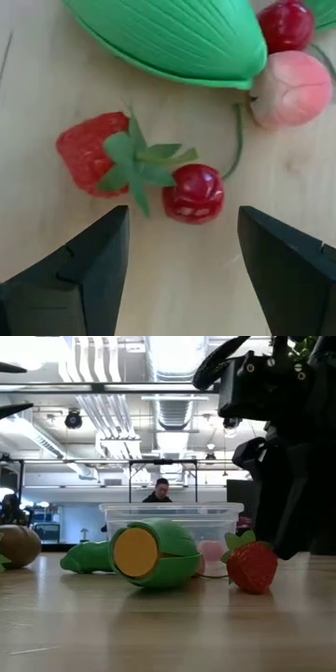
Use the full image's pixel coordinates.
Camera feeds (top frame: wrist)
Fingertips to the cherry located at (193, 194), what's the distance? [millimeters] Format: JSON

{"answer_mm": 10}

